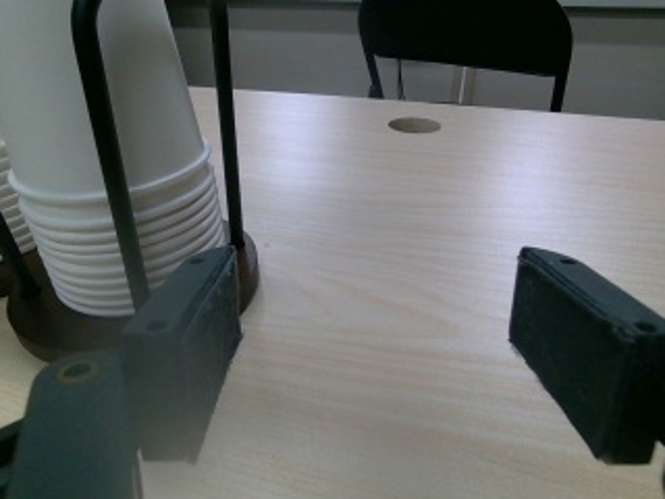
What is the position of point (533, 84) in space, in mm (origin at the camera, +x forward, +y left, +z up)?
(1370, -615, 506)

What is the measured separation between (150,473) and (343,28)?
149.0 cm

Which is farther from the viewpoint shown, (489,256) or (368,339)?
(489,256)

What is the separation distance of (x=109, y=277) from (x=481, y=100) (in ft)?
4.847

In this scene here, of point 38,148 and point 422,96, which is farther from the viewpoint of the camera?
point 422,96

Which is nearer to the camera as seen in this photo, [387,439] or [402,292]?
[387,439]

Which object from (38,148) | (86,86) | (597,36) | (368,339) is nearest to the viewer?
(86,86)

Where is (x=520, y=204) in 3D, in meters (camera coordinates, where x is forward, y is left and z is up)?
(0.284, -0.119, 0.028)

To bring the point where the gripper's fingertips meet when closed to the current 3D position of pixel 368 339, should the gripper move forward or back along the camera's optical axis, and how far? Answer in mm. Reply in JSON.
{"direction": "forward", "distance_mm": 73}

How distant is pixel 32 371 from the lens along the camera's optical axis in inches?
6.80

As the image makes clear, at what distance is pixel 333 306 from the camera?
0.203 metres

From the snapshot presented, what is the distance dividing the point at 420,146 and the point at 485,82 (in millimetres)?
1205

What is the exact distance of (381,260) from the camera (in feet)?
0.765

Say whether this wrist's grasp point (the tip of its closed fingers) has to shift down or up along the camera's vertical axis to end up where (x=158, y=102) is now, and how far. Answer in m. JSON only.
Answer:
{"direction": "up", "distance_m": 0.057}

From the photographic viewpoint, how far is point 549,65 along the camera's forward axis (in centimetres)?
83.2

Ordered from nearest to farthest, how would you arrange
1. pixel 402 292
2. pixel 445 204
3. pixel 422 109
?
pixel 402 292 < pixel 445 204 < pixel 422 109

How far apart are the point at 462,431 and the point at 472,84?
57.46 inches

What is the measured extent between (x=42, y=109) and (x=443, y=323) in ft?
0.543

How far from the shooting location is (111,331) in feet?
0.564

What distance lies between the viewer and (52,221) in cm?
15.9

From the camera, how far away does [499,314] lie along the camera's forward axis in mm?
197

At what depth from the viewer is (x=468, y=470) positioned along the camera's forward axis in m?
0.137

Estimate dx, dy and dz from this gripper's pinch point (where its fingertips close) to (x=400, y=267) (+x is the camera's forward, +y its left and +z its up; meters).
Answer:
(0.116, -0.025, -0.003)

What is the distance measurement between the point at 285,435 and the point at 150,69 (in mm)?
130

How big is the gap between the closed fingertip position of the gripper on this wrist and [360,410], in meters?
0.066

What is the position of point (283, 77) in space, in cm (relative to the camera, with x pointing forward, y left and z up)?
(156.3, 16.8, 59.4)

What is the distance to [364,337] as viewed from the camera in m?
0.186
